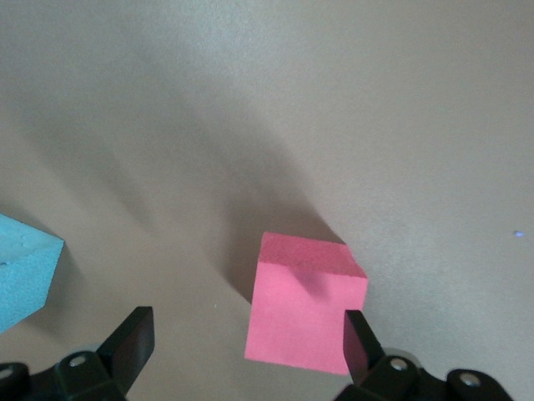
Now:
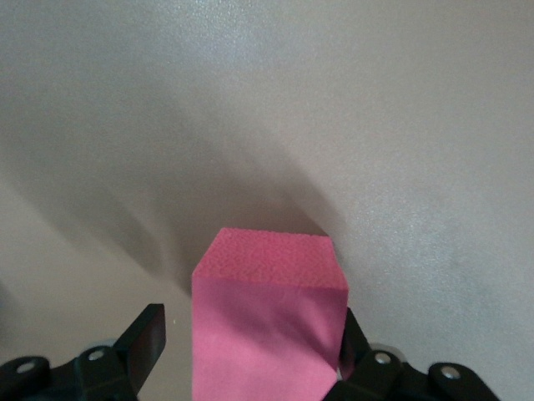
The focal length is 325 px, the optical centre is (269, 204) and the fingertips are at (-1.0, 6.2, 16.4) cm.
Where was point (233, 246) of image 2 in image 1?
[278, 245]
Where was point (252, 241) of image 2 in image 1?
[291, 243]
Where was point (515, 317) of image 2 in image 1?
[484, 318]
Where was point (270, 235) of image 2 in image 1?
[302, 240]
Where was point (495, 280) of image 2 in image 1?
[470, 287]
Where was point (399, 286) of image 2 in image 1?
[396, 287]
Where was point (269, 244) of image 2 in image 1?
[303, 246]
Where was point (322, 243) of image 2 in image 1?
[342, 248]
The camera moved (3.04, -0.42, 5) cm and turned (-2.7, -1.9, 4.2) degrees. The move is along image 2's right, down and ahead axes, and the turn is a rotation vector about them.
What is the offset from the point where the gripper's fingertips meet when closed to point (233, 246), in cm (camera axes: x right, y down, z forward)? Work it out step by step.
In image 1: (278, 245)
Lens distortion: small
Corrected for the turn = (278, 245) rotated by (2.7, 1.9, -4.2) degrees = (291, 228)
Shift in x = 291 - 233 = 58 px
Pixels from centre = 291 - 269 = 22 px
Depth = (focal length * move right - pixels from centre * move ahead) / shift = (325 * 3.04 - 22 * 5) / 58 = (988 - 110) / 58 = 878 / 58 = 15.1 cm
Right of the camera = (x - centre x) * depth / focal length = (233 - 269) * 15.1 / 325 = -1.7 cm
Down from the camera = (y - centre y) * depth / focal length = (246 - 204) * 15.1 / 325 = 2.0 cm
From the fingertips = (right, down, depth) - fingertips = (-1.7, 2.0, 15.1) - (-1.0, 6.2, 16.4) = (-0.7, -4.2, -1.3) cm
Would closing now pinch that exact spot? no
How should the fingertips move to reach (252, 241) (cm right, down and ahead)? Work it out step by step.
In image 1: (291, 243)
Lens distortion: small
Corrected for the turn = (291, 243) rotated by (2.7, 1.9, -4.2) degrees = (304, 226)
Shift in x = 304 - 252 = 52 px
Pixels from centre = 304 - 269 = 35 px
Depth = (focal length * move right - pixels from centre * move ahead) / shift = (325 * 3.04 - 35 * 5) / 52 = (988 - 175) / 52 = 813 / 52 = 15.6 cm
Right of the camera = (x - centre x) * depth / focal length = (252 - 269) * 15.6 / 325 = -0.8 cm
Down from the camera = (y - centre y) * depth / focal length = (241 - 204) * 15.6 / 325 = 1.8 cm
From the fingertips = (right, down, depth) - fingertips = (-0.8, 1.8, 15.6) - (-1.0, 6.2, 16.4) = (0.2, -4.4, -0.8) cm
Would closing now pinch that exact spot? no
